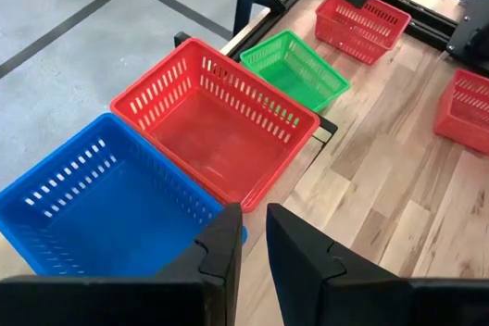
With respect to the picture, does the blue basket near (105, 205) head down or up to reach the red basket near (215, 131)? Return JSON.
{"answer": "up"}
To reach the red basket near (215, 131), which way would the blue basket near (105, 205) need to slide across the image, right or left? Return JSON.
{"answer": "right"}
